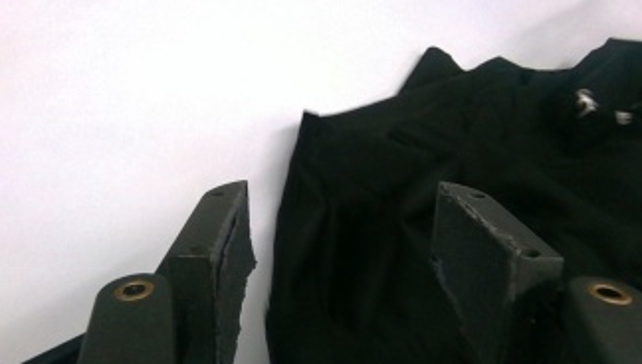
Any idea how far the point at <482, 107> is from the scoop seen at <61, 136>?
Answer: not visible
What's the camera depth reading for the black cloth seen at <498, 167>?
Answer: roughly 25.3 cm
